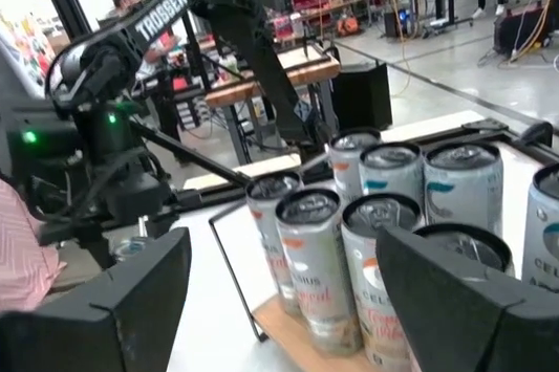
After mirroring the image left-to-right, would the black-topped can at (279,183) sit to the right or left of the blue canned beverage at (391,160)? right
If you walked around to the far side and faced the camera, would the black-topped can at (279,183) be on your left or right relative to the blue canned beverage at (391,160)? right
